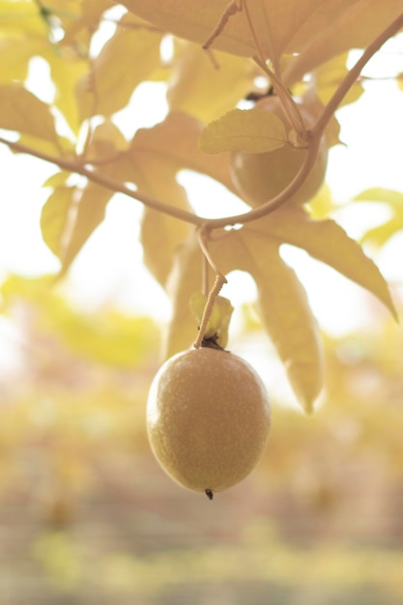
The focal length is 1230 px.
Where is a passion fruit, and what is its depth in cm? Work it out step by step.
Location: (207, 418)
Opposite edges: (205, 347), (211, 498)
Size in the image = sqrt((211 - 205)**2 + (498 - 347)**2) = 151 px
True size ~ 7.0 cm
Distance = focal length * true size / size in the image = 1230 * 7.0 / 151 = 57.0 cm
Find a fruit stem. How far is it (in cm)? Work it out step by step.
Location: (209, 307)
Opposite edges: (195, 348), (221, 273)
Size in the image = sqrt((221 - 195)**2 + (348 - 273)**2) = 79 px
True size ~ 3.6 cm
Distance = focal length * true size / size in the image = 1230 * 3.6 / 79 = 56.1 cm
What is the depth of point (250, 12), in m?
0.554
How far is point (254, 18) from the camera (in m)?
0.557
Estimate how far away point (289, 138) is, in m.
0.581
